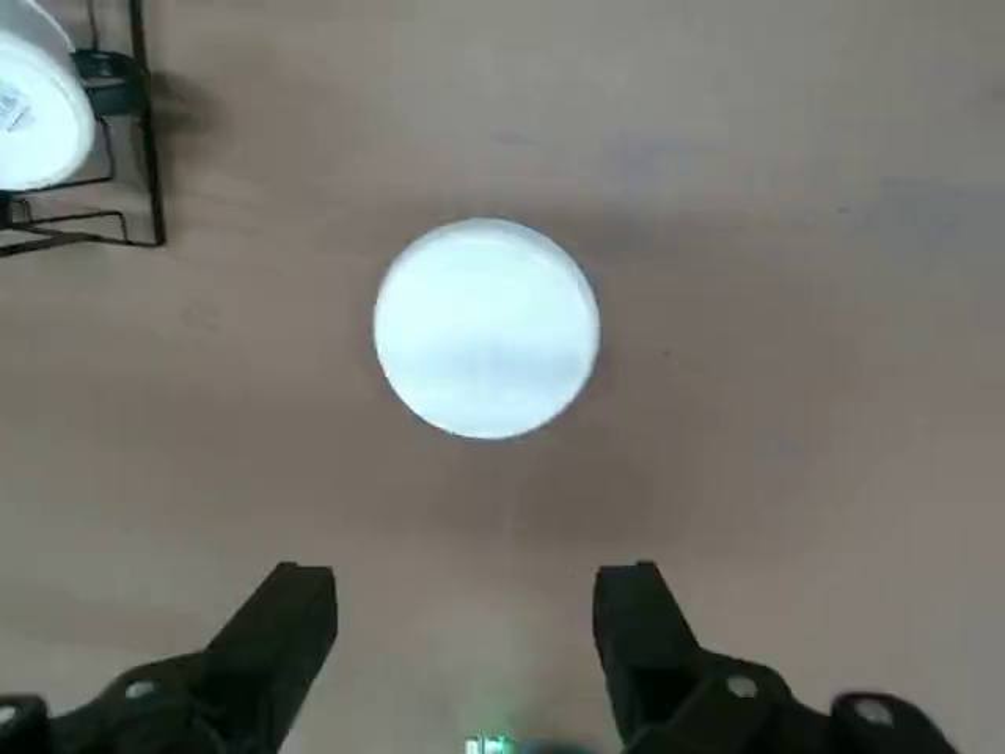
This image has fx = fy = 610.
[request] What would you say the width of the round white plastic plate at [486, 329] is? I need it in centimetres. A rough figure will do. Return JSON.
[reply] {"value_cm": 17}
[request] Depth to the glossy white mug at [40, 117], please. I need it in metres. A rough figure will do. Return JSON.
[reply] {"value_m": 0.33}
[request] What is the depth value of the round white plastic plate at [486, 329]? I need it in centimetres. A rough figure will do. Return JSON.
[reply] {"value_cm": 47}
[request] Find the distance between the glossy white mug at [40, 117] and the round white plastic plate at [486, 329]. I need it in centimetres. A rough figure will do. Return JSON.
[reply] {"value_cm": 30}
